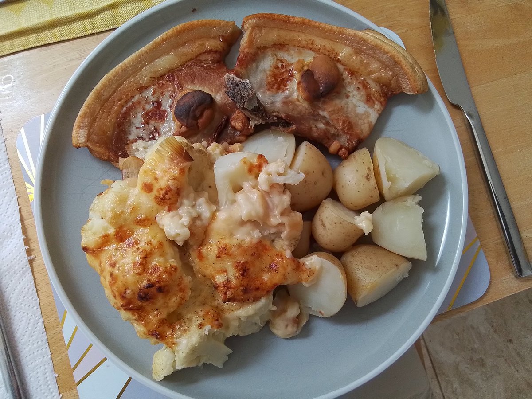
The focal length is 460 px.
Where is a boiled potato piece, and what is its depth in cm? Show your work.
Location: (312, 177)
Edges: (308, 209), (311, 144)
Span in the image = sqrt((311 - 308)**2 + (209 - 144)**2) = 65 px
Physical span ~ 4.1 cm
Depth = focal length * physical span / span in the image = 460 * 4.1 / 65 = 29.0 cm
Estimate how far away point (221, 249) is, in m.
0.26
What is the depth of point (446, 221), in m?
0.30
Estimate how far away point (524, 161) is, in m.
0.34
